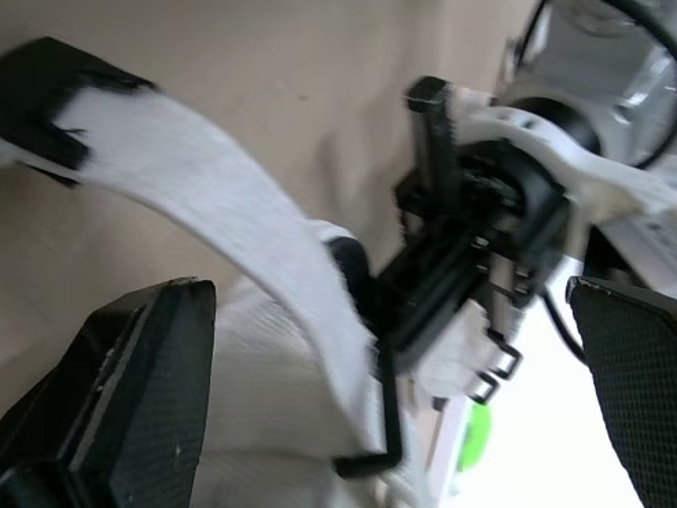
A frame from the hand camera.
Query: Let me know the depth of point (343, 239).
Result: 17.4cm.
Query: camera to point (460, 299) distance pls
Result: 18.3cm.
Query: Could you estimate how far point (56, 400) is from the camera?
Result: 6.2cm.
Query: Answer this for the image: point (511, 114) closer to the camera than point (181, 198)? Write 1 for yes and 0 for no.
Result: 0
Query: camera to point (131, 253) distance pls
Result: 10.8cm.
